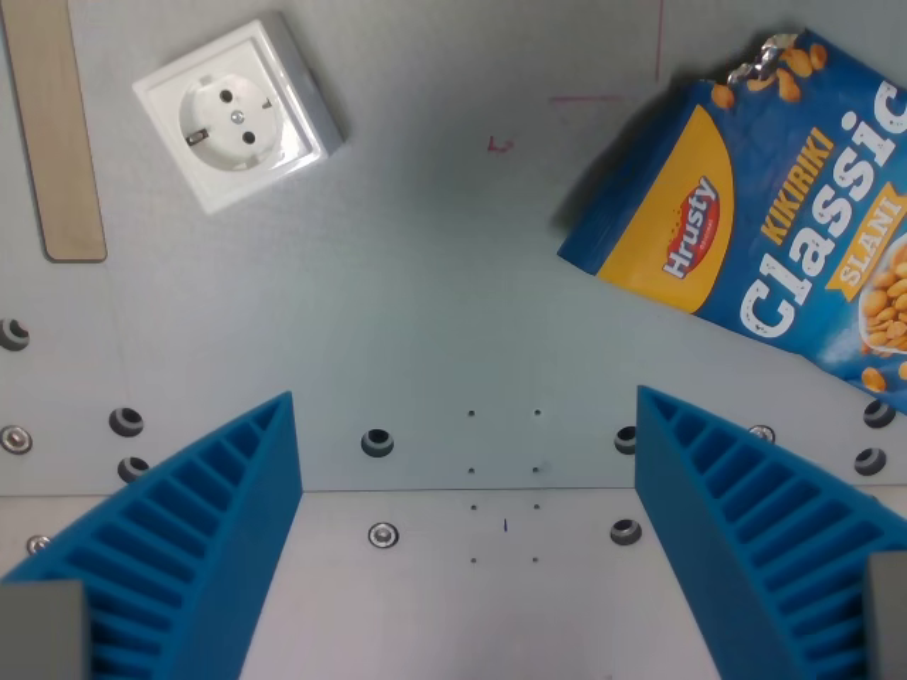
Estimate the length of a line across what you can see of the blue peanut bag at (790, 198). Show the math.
True span ≈ 16.7 cm
Endpoints: (732, 330), (852, 59)
Span in the image = √((852 − 732)² + (330 − 59)²) = 296 px
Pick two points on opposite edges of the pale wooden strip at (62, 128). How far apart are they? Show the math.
True span ≈ 3.7 cm
Endpoints: (23, 135), (85, 125)
Span in the image = √((85 − 23)² + (135 − 125)²) = 63 px
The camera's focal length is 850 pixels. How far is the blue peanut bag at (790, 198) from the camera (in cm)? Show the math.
Depth = focal length × true span / span in the image = 850 × 16.7 / 296 = 48.0 cm
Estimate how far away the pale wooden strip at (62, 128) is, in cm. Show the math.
Depth = focal length × true span / span in the image = 850 × 3.7 / 63 = 49.9 cm
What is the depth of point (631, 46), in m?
0.49
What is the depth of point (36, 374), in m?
0.57
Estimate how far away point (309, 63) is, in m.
0.49
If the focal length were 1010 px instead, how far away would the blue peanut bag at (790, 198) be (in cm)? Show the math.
Depth = focal length × true span / span in the image = 1010 × 16.7 / 296 = 57.0 cm
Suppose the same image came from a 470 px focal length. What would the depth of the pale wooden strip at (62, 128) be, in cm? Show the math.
Depth = focal length × true span / span in the image = 470 × 3.7 / 63 = 27.6 cm
